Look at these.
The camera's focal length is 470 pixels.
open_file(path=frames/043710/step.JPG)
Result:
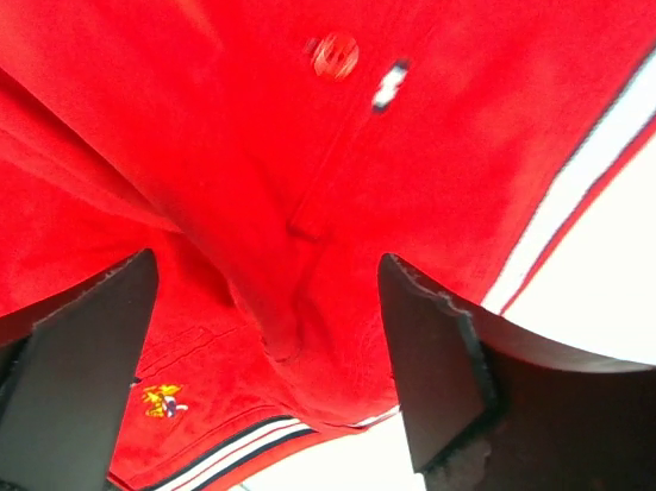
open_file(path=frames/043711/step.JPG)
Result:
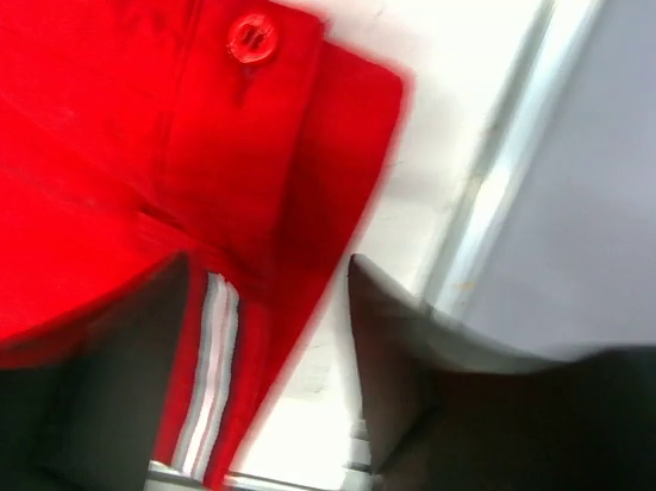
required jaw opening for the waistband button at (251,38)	0.02 metres
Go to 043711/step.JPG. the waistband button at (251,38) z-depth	0.16 metres
